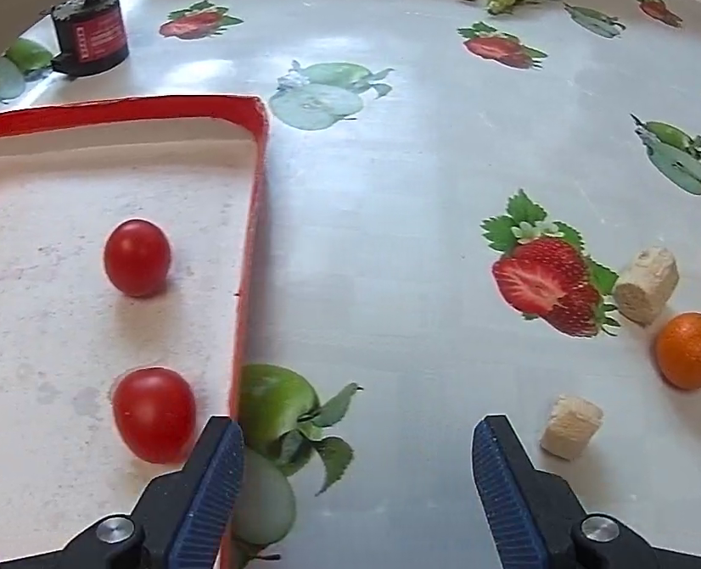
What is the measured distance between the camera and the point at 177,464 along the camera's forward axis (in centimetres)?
17.5

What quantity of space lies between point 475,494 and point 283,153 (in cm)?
21.2

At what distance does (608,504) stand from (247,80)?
34.0 cm

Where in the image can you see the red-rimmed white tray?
(248, 212)

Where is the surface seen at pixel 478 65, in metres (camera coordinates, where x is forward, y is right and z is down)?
(0.383, 0.101, -0.175)

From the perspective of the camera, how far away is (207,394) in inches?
7.81

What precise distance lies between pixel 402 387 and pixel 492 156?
170 millimetres

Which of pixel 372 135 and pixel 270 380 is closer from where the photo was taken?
pixel 270 380

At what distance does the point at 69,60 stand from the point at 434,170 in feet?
0.972

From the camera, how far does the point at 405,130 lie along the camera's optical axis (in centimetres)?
31.7

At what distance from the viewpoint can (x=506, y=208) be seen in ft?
0.911

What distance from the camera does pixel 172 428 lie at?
0.166 meters

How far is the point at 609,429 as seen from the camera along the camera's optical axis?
198 millimetres

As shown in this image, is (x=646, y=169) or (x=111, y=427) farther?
(x=646, y=169)

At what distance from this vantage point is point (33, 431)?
0.179 meters

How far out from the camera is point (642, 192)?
299 mm

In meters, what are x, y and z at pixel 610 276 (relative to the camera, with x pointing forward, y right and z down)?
(0.252, 0.137, -0.004)

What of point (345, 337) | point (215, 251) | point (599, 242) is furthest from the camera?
point (599, 242)
